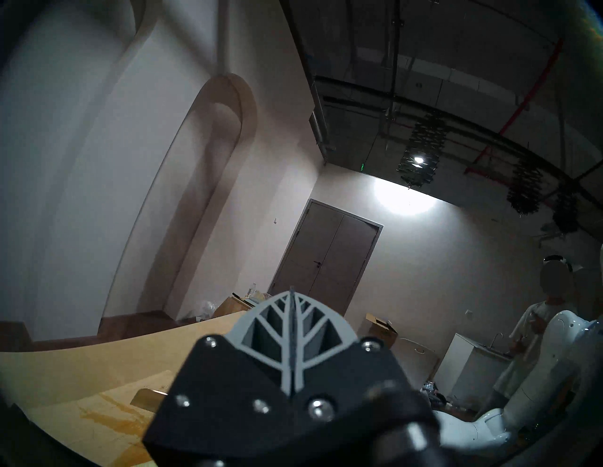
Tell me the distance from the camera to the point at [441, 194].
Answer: ~4.30 m
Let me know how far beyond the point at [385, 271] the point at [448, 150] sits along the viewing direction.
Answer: ~0.77 m
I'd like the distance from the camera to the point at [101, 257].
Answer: ~1.24 m
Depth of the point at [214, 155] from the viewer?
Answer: ~2.06 m
